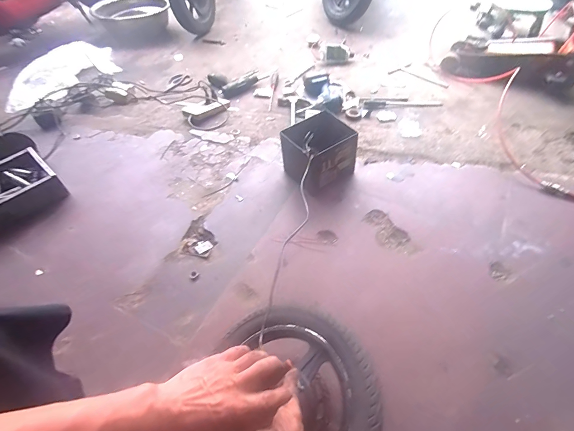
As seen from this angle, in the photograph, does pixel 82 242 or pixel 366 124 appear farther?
pixel 366 124

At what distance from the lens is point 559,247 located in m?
0.82

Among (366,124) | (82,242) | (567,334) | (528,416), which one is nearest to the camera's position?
(528,416)

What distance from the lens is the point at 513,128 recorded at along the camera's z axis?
124.1cm

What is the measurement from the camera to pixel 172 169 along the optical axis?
44.48 inches

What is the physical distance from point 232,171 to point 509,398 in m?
0.93

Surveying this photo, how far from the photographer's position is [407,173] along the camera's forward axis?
103.7 centimetres

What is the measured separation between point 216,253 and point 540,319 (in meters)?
0.79

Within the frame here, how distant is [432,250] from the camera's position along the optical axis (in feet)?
2.78

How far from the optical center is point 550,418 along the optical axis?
580mm

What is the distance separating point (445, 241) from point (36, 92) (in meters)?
1.97

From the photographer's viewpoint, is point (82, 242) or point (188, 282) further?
point (82, 242)

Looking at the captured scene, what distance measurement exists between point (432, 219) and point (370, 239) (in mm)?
195

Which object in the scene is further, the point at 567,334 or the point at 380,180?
the point at 380,180

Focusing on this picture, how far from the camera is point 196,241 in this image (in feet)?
3.08

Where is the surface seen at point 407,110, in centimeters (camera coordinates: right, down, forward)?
(50.8, -44.0, 135.5)

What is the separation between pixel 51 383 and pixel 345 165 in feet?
2.71

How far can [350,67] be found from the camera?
1.66m

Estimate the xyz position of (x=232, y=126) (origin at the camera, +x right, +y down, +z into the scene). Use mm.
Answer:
(-203, -339, 1277)

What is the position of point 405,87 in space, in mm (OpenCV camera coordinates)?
(560, -598, 1509)

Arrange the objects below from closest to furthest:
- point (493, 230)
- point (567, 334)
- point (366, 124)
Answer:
point (567, 334), point (493, 230), point (366, 124)

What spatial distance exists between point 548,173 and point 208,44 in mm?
1782

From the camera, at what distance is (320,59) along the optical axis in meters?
1.68
